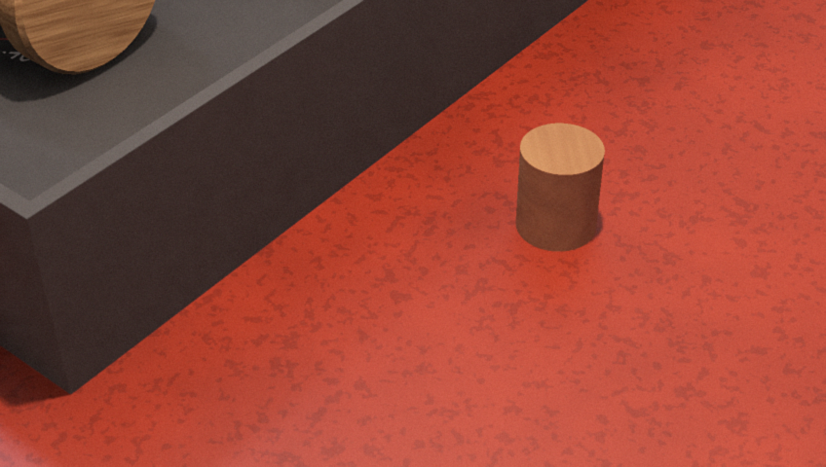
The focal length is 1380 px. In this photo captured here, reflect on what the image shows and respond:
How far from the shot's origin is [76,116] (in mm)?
553

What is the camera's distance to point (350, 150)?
51.7cm

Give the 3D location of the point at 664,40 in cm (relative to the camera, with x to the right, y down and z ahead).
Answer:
(10.9, -8.4, 59.8)

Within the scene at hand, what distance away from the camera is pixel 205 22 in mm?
605

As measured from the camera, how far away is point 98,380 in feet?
1.475

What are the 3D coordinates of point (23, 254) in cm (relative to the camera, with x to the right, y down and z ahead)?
(-11.6, 0.6, 41.0)

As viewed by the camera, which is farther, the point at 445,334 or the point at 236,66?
the point at 236,66

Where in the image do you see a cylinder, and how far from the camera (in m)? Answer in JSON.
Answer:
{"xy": [559, 187], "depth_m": 0.476}

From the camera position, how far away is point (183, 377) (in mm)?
451

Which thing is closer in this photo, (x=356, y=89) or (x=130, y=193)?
(x=130, y=193)

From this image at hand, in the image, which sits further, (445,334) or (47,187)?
(47,187)

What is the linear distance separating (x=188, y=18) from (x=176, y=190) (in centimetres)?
18.3

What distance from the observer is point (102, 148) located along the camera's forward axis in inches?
21.16

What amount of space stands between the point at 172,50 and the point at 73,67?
0.156ft

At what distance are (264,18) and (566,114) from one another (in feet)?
0.473

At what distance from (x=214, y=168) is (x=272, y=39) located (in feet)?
0.500

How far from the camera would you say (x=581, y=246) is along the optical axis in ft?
1.631

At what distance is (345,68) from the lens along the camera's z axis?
492 millimetres
